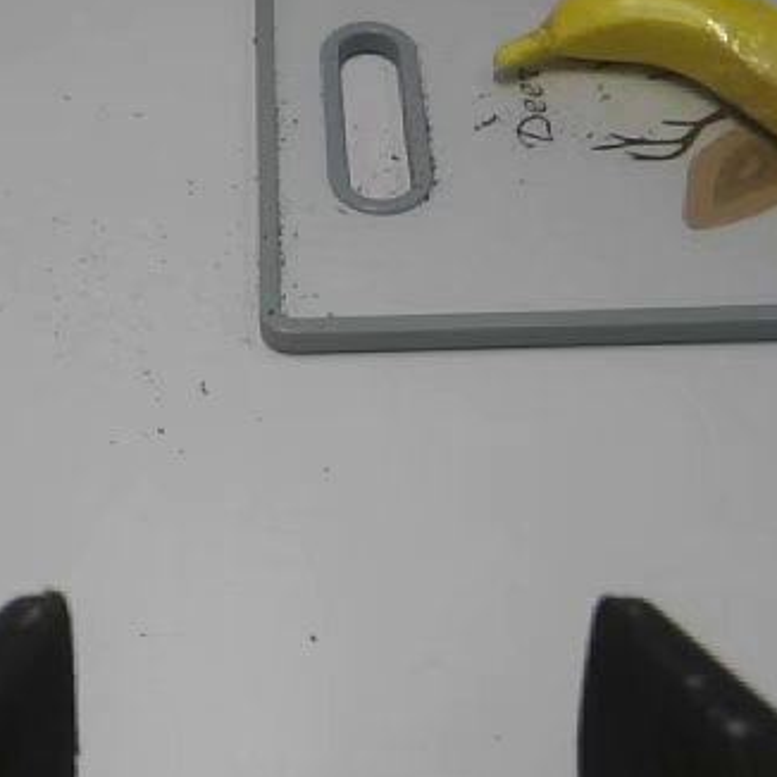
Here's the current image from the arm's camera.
the cutting board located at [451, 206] distance (gripper tips)	33.6 cm
